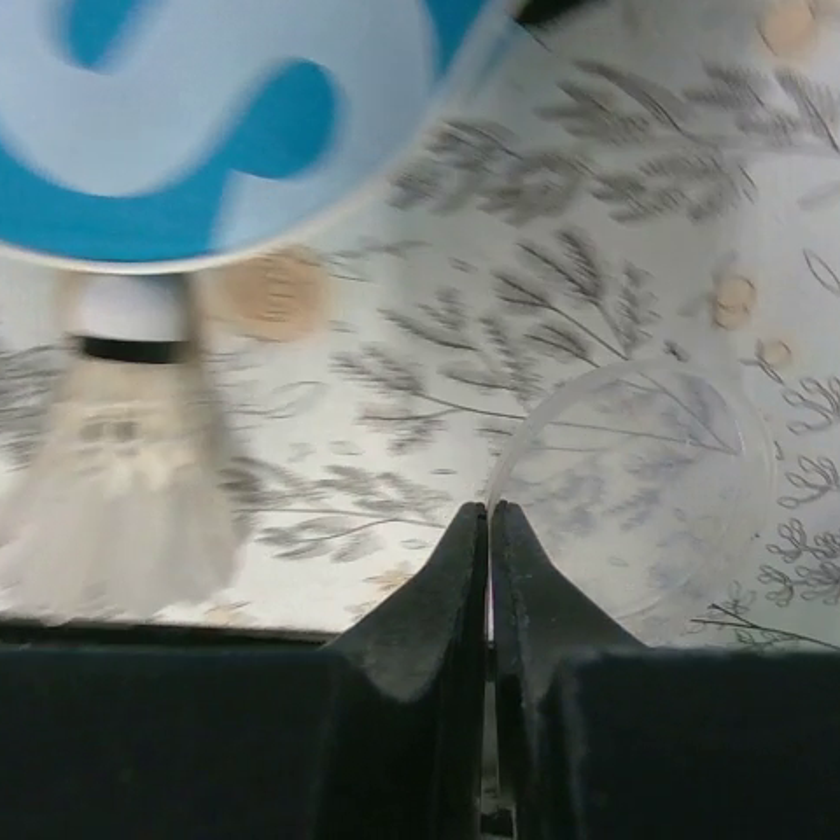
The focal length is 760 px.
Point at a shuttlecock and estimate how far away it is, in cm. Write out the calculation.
Location: (114, 532)
Edges: (116, 277), (116, 613)
Size in the image = 613 - 277 = 336 px
Physical size ~ 8.2 cm
Distance = focal length * physical size / size in the image = 760 * 8.2 / 336 = 18.5 cm
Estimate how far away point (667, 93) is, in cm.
17.2
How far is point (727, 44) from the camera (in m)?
0.167
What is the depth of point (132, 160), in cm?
17.1
